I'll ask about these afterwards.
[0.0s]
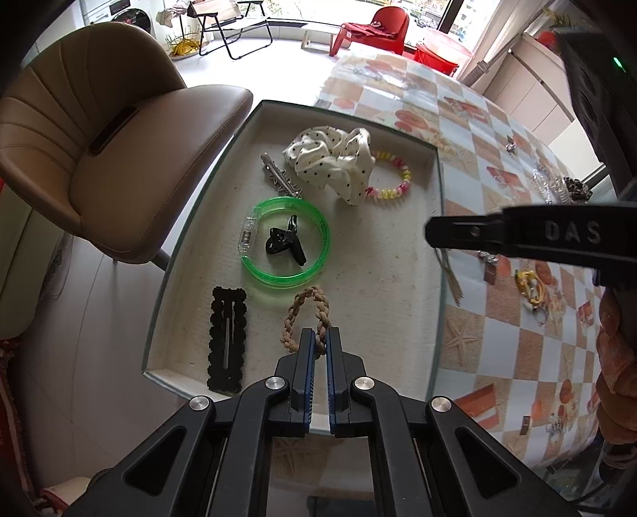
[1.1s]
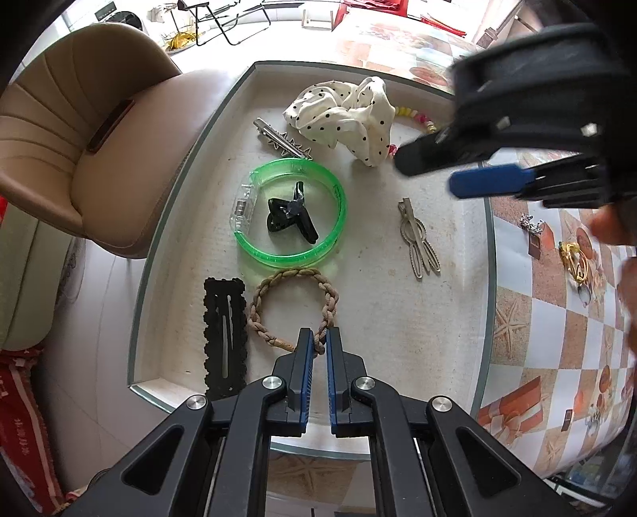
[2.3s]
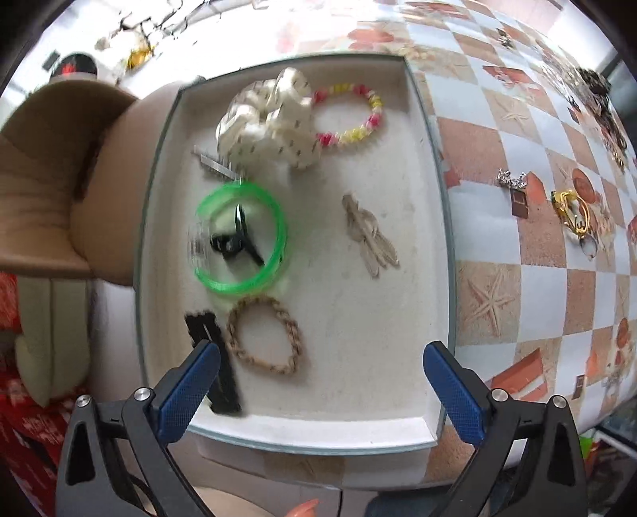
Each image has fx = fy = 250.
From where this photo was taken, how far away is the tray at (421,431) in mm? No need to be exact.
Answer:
Approx. 130 millimeters
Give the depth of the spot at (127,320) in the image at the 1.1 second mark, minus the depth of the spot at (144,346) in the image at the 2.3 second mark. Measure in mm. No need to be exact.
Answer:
542 millimeters
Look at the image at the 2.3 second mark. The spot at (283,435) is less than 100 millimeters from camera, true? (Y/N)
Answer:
N
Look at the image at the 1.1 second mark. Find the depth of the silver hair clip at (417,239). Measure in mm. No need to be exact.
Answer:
Approx. 160 millimeters
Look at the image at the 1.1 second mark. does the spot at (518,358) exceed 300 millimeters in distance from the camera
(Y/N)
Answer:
N
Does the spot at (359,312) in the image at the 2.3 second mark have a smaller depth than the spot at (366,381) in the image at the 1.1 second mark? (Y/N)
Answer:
N
